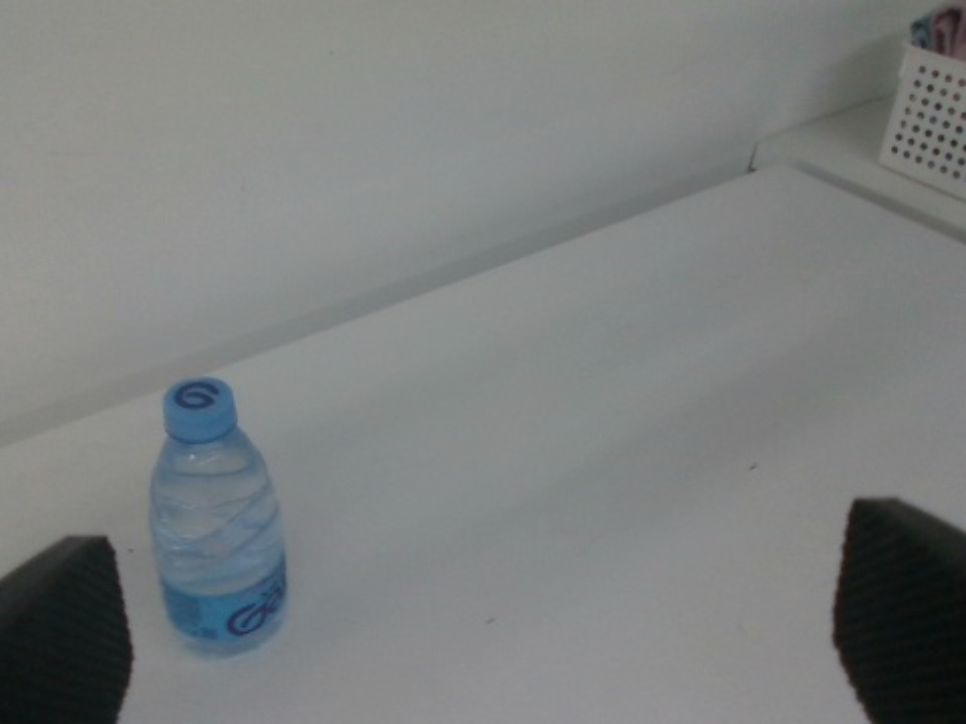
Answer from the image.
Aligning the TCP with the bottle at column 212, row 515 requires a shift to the left.
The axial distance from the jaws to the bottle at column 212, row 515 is 28 centimeters.
